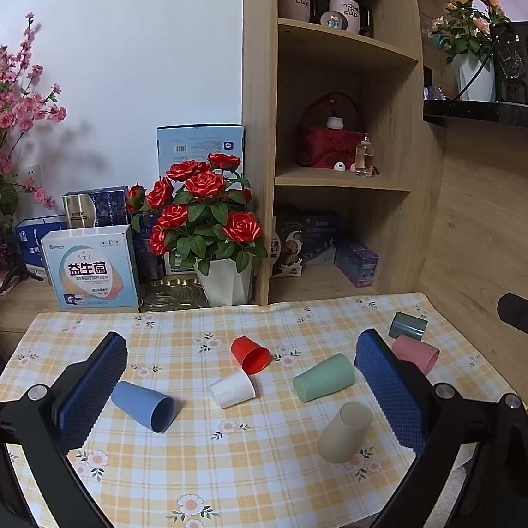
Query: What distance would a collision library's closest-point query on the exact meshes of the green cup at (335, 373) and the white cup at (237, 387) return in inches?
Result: 3
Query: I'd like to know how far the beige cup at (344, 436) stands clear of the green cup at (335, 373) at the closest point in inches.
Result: 3
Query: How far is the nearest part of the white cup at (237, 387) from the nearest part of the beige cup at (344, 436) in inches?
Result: 6
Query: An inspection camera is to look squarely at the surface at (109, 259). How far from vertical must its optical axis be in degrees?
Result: 90
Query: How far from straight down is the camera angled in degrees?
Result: 63
